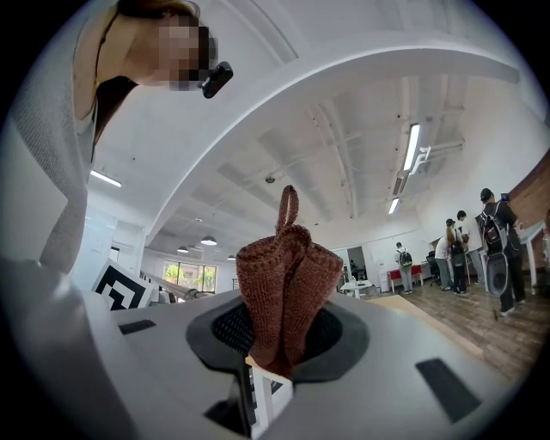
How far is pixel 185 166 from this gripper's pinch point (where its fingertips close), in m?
1.907

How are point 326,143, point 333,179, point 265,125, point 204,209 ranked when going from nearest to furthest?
point 265,125 < point 326,143 < point 333,179 < point 204,209

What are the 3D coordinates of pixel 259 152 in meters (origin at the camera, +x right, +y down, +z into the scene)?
(-0.412, -1.584, 2.740)

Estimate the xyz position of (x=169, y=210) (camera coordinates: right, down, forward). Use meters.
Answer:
(-2.079, -0.230, 2.072)

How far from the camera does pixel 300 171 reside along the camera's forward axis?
332.9cm

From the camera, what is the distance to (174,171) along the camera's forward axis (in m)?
1.518

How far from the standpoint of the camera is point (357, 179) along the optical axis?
3.539 m

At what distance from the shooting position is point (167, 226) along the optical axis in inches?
209.08

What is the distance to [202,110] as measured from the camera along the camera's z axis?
4.334 feet

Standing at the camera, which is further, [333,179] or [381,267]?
[381,267]

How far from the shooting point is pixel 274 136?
7.755 feet

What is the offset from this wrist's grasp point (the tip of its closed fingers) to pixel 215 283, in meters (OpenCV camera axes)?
(-4.587, 4.421, 8.378)

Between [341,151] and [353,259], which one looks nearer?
[341,151]

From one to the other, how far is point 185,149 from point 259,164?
1933mm

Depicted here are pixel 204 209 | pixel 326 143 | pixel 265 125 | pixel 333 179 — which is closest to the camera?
pixel 265 125

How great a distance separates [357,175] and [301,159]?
6.067 feet

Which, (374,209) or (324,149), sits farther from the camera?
(374,209)

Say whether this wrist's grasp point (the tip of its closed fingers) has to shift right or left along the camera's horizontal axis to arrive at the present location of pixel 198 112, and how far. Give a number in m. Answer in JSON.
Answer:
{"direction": "left", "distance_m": 1.110}

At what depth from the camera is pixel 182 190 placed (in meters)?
1.635

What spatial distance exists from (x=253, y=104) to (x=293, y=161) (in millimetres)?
2318

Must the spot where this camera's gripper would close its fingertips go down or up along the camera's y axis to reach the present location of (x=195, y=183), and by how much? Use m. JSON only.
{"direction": "up", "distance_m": 0.573}

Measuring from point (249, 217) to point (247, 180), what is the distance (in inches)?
91.57

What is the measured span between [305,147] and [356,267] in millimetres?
6003

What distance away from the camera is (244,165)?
3064 mm

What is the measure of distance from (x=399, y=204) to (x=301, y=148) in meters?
5.142

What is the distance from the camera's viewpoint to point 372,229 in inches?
215.23

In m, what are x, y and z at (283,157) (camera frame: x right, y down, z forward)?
(0.121, -1.530, 2.901)
